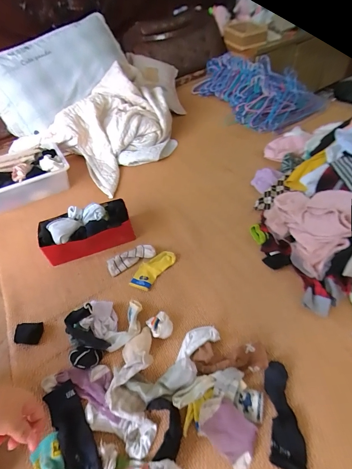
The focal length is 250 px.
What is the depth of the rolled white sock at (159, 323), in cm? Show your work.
Edges: (154, 316), (167, 338)
Real size ≈ 6.6 cm
Size in the image = √((167 - 154)² + (338 - 316)²) = 26 px
Distance from the camera = focal length × real size / size in the image = 250 × 6.6 / 26 = 63.5 cm
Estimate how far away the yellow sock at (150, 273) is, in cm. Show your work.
Edges: (169, 251), (134, 287)
Real size ≈ 15.4 cm
Size in the image = √((169 - 134)² + (287 - 251)²) = 50 px
Distance from the camera = focal length × real size / size in the image = 250 × 15.4 / 50 = 77.0 cm
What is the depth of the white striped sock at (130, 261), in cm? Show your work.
Edges: (108, 270), (153, 246)
Real size ≈ 16.2 cm
Size in the image = √((153 - 108)² + (270 - 246)²) = 51 px
Distance from the camera = focal length × real size / size in the image = 250 × 16.2 / 51 = 79.4 cm
